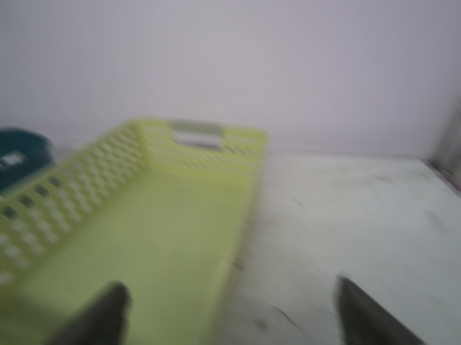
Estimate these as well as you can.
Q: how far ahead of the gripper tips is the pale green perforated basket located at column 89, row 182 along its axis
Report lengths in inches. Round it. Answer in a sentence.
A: Ignoring sideways offset, the pale green perforated basket located at column 89, row 182 is ahead of the fingertips along the gripper's pointing direction by 7 inches.
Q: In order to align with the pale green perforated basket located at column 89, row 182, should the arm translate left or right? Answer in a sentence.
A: To reach the pale green perforated basket located at column 89, row 182, the hand has to go left.
